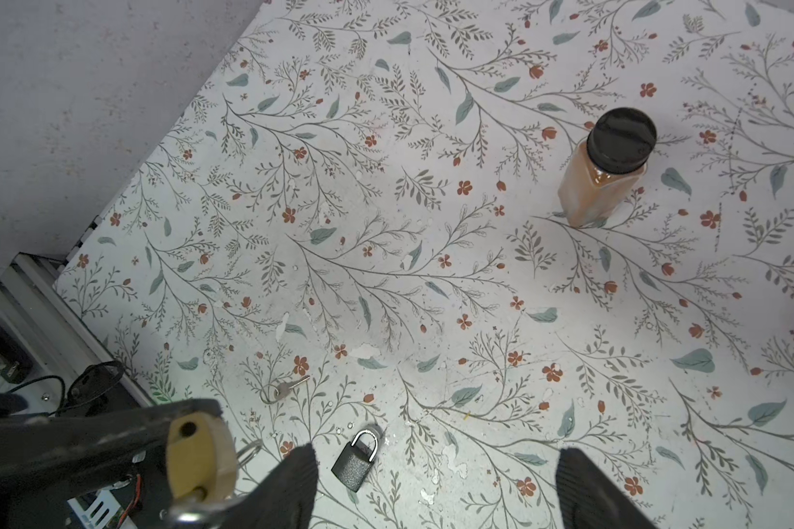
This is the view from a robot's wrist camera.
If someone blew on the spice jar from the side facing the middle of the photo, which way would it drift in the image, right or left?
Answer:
right
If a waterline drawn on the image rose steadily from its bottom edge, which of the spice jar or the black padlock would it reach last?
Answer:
the spice jar
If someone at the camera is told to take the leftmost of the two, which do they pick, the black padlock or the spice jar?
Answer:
the black padlock
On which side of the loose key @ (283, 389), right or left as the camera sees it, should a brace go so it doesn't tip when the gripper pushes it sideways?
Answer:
left
